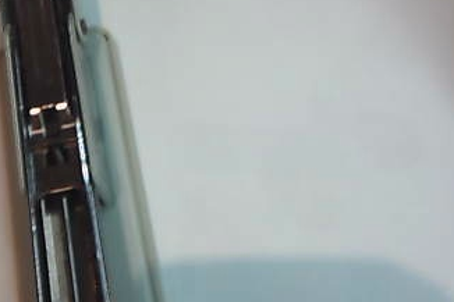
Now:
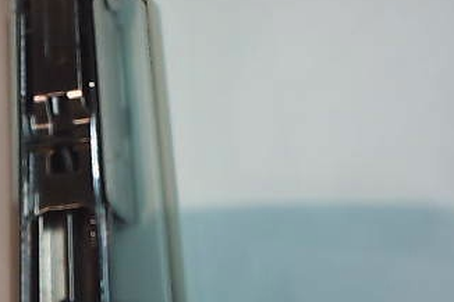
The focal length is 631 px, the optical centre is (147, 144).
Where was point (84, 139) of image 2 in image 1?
[72, 139]
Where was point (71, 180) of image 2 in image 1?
[63, 171]
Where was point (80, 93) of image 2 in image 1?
[65, 105]
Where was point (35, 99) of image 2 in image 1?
[31, 111]
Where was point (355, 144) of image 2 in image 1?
[274, 146]
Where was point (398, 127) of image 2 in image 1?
[306, 134]
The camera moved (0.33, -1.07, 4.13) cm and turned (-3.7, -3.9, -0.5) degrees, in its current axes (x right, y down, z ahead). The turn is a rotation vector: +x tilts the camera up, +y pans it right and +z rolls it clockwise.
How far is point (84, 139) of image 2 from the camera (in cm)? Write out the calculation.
Match in image 1: (72, 139)
Lens distortion: small
With the camera's turn undone = (72, 139) rotated by (3.7, 3.9, 0.5) degrees = (115, 98)
Shift in y = 98 - 139 = -41 px
Pixels from centre = 98 - 144 = -46 px
Depth = (focal length * move down - pixels from centre * move ahead) / shift = (631 * (-1.07) - (-46) * 4.13) / (-41) = (-675.17 - (-189.98)) / (-41) = -485.19 / (-41) = 11.8 cm
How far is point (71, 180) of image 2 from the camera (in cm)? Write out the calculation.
Match in image 1: (63, 171)
Lens distortion: small
With the camera's turn undone = (63, 171) rotated by (3.7, 3.9, 0.5) degrees = (106, 130)
Shift in y = 130 - 180 = -50 px
Pixels from centre = 130 - 144 = -14 px
Depth = (focal length * move down - pixels from centre * move ahead) / shift = (631 * (-1.07) - (-14) * 4.13) / (-50) = (-675.17 - (-57.82)) / (-50) = -617.35 / (-50) = 12.3 cm
